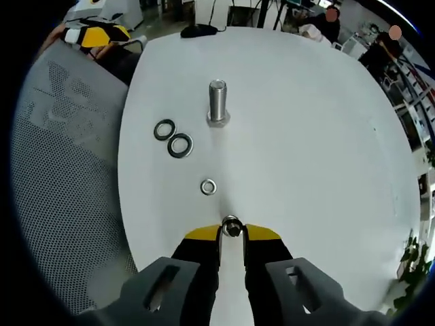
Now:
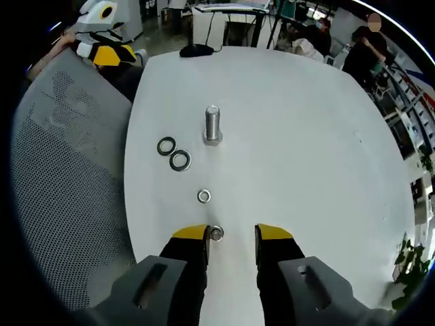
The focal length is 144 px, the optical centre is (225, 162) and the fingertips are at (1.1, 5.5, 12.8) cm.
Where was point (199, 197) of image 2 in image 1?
[202, 188]
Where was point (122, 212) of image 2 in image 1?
[118, 204]
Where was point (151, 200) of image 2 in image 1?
[147, 192]
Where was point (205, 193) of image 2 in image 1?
[210, 183]
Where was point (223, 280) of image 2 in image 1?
[232, 282]
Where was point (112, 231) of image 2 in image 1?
[107, 226]
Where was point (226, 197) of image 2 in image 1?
[235, 188]
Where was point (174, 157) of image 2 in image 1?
[173, 142]
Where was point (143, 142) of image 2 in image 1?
[139, 127]
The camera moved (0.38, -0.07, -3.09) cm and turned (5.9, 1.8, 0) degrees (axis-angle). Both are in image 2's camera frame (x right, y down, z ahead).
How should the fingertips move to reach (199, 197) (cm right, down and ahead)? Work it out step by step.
In image 1: (202, 188)
Lens distortion: small
Corrected for the turn = (202, 188) rotated by (-5.9, -1.8, 0) degrees = (197, 204)
Disparity in y = 204 - 197 = 7 px, too small to triangulate
Depth by eye ≈ 20.2 cm
Right of the camera ≈ -3.8 cm
Down from the camera ≈ 5.0 cm
Offset = (right, down, depth) - fingertips = (-3.8, 5.0, 20.2) - (1.1, 5.5, 12.8) = (-4.9, -0.5, 7.4) cm
Would the fingertips close on that exact spot? no
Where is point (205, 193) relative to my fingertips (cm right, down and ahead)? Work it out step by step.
In image 1: (210, 183)
Lens distortion: small
Corrected for the turn = (210, 183) rotated by (-5.9, -1.8, 0) degrees = (205, 199)
Disparity in y = 199 - 193 = 6 px, too small to triangulate
Depth by eye ≈ 20.6 cm
Right of the camera = (x - centre x) * depth / focal length = (205 - 225) * 20.6 / 144 = -2.9 cm
Down from the camera = (y - centre y) * depth / focal length = (193 - 162) * 20.6 / 144 = 4.4 cm
Offset = (right, down, depth) - fingertips = (-2.9, 4.4, 20.6) - (1.1, 5.5, 12.8) = (-4.0, -1.1, 7.8) cm
Would the fingertips close on that exact spot? no
